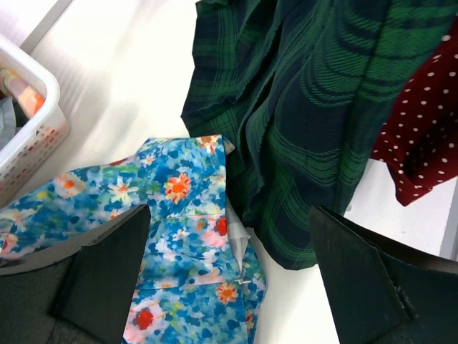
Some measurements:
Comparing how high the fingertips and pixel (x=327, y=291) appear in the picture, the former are higher.
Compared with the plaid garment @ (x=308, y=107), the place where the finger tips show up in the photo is lower.
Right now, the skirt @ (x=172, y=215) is 20.6 centimetres from the gripper tips.
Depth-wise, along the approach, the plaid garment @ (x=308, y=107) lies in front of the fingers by 3.8 centimetres.
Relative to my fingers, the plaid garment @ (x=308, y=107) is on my right.
